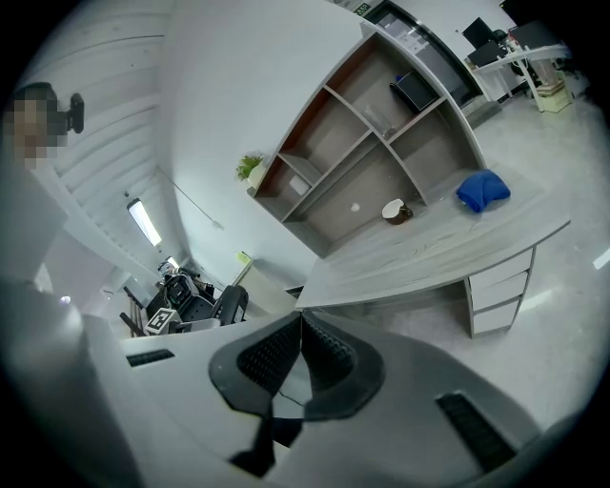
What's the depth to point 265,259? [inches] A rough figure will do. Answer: 64
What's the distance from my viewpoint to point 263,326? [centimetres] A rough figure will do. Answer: 8
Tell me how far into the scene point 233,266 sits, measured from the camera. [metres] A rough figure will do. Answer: 2.30
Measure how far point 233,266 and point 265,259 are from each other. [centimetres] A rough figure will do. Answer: 105
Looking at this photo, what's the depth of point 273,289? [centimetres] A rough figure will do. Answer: 141
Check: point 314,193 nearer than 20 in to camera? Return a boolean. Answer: False
